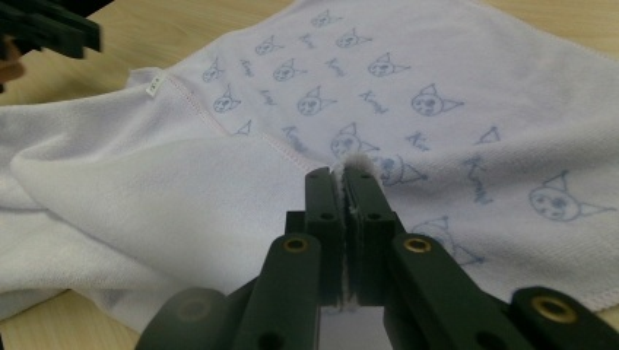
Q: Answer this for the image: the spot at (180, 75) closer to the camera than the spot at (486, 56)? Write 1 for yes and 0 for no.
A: 0
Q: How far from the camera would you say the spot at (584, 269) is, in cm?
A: 10.6
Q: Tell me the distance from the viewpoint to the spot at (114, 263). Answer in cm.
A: 16.7
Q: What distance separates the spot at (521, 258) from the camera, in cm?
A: 11.5
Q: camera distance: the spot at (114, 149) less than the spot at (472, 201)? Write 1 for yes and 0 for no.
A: 0
